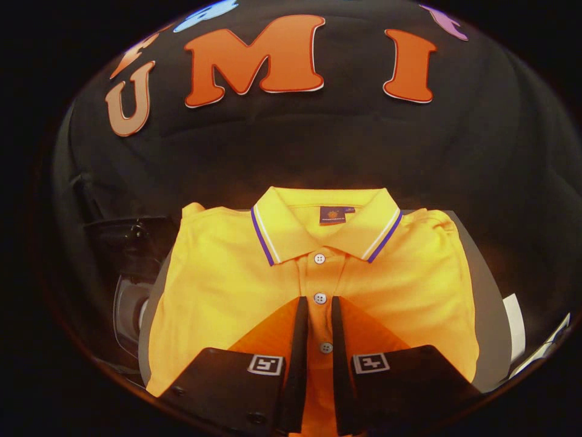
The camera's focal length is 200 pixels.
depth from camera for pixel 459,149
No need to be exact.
42 cm
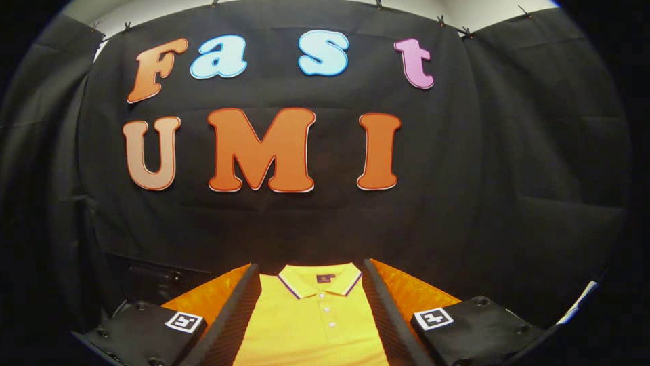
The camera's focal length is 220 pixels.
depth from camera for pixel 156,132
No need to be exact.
63 cm
